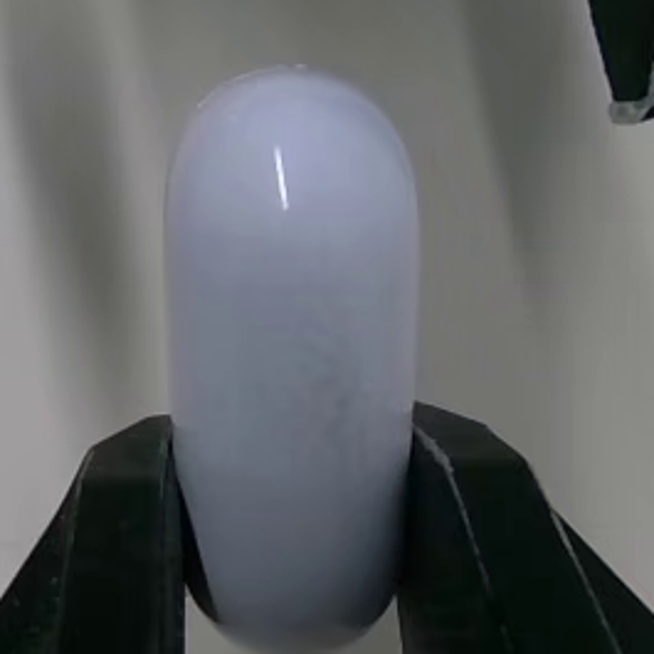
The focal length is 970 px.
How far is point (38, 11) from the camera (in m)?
0.174
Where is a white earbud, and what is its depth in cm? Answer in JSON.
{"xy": [292, 191], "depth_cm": 7.1}
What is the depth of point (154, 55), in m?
0.174
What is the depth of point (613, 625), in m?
0.065
